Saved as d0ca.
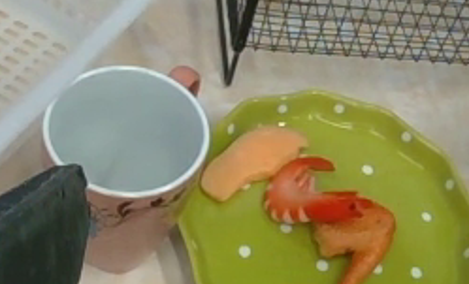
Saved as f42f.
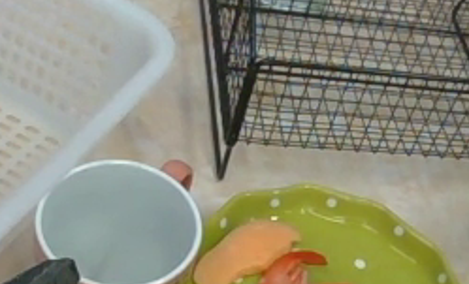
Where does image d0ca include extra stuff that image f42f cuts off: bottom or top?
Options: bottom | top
bottom
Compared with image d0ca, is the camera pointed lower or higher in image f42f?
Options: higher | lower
higher
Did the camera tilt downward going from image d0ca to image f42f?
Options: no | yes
no
